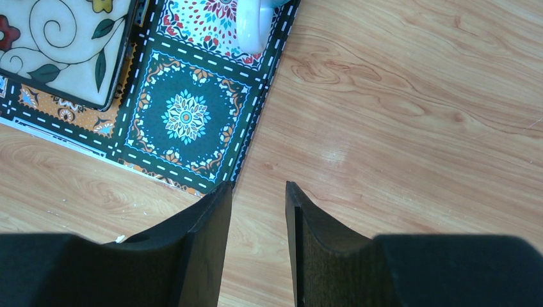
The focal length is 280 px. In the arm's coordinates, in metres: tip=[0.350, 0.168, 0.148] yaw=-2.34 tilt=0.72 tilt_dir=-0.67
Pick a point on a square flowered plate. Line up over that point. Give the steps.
Square flowered plate: at (63, 36)
Where the gripper would land: (274, 152)
Error right in the picture ≈ -0.199 m
Error up in the picture ≈ 0.111 m
Picture right, in the arm's axes = (cos(yaw), sin(yaw)) = (cos(-2.34), sin(-2.34)) = (-0.696, -0.718)
Picture up, in the arm's axes = (-sin(yaw), cos(yaw)) = (0.718, -0.696)
Move = error right × picture right + error up × picture up = -0.199 × (-0.696, -0.718) + 0.111 × (0.718, -0.696) = (0.218, 0.066) m
Goal = tip + move = (0.350, 0.168) + (0.218, 0.066) = (0.568, 0.234) m
Distance to move = √(0.218² + 0.066²) = 0.228 m
Lined up before moving (within 0.02 m)? 0.228 ≥ 0.02, so no
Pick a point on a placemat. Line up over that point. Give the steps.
Placemat: at (174, 129)
Where the gripper would land: (274, 152)
Error right in the picture ≈ -0.100 m
Error up in the picture ≈ 0.023 m
Picture right, in the arm's axes = (cos(yaw), sin(yaw)) = (cos(-2.34), sin(-2.34)) = (-0.696, -0.718)
Picture up, in the arm's axes = (-sin(yaw), cos(yaw)) = (0.718, -0.696)
Move = error right × picture right + error up × picture up = -0.100 × (-0.696, -0.718) + 0.023 × (0.718, -0.696) = (0.086, 0.056) m
Goal = tip + move = (0.350, 0.168) + (0.086, 0.056) = (0.436, 0.224) m
Distance to move = √(0.086² + 0.056²) = 0.103 m
Lined up before moving (within 0.02 m)? 0.103 ≥ 0.02, so no
